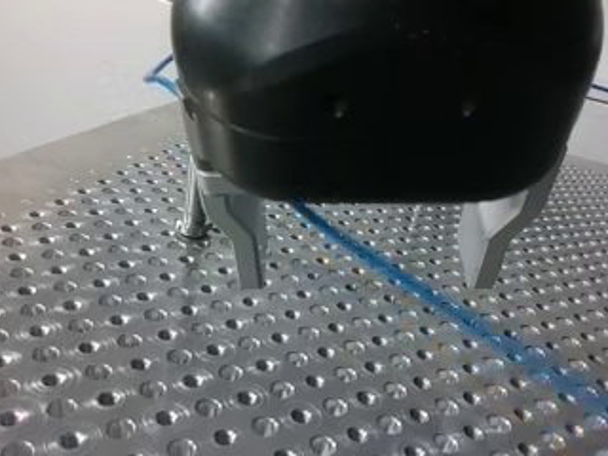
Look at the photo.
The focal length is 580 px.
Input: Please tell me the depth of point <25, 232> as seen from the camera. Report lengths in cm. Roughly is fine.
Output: Depth: 28 centimetres.
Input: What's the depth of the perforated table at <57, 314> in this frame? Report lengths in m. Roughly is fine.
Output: The depth is 0.22 metres.
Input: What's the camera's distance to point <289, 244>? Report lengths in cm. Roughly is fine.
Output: That's 32 centimetres.
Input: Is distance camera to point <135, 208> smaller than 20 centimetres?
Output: Nope
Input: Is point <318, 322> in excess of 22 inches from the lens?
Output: Nope
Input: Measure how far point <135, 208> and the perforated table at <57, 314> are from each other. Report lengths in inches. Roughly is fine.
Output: The distance is about 4 inches.
